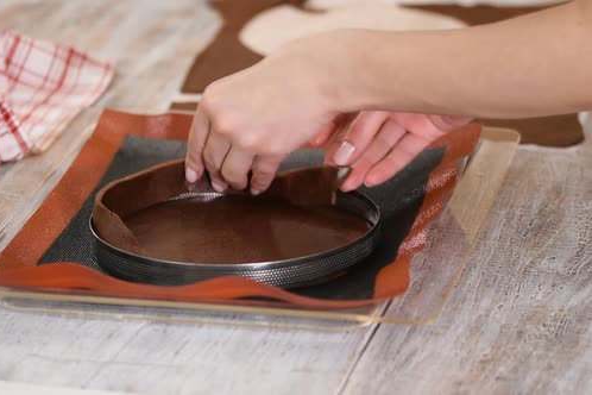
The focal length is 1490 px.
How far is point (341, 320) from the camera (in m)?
0.95
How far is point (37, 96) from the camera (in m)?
1.38
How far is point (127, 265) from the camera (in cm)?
97.7
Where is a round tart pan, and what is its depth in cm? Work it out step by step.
Location: (252, 246)
Edges: (90, 227), (378, 230)
Span in the image = sqrt((378 - 90)**2 + (230 - 227)**2) = 288 px
Physical span ~ 20.0 cm
Depth = focal length * physical span / span in the image = 1490 * 20.0 / 288 = 103.5 cm
